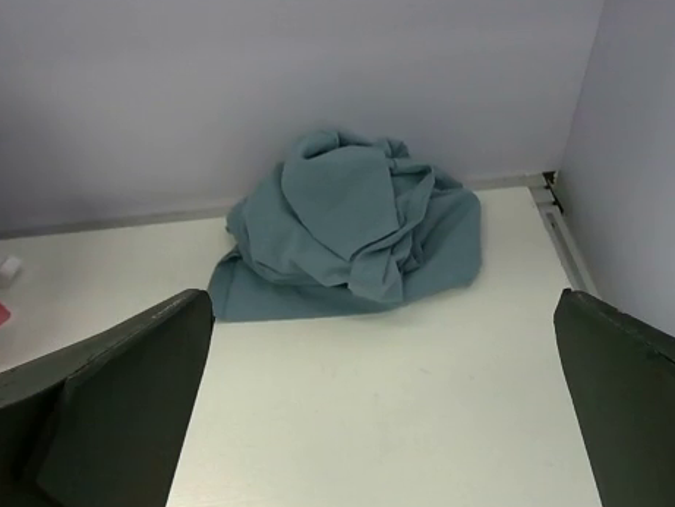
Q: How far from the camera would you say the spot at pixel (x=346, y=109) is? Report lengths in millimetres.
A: 650 millimetres from the camera.
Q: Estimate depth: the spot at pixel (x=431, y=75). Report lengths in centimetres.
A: That's 62.3 centimetres.
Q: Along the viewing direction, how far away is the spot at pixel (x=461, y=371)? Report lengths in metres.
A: It's roughly 0.562 metres from the lens.
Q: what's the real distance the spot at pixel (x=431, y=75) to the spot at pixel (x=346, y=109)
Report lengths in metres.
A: It comes to 0.102 metres.
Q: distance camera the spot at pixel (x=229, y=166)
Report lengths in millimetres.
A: The camera is 702 millimetres from the spot at pixel (x=229, y=166).
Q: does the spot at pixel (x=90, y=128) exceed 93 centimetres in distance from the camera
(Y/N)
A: N
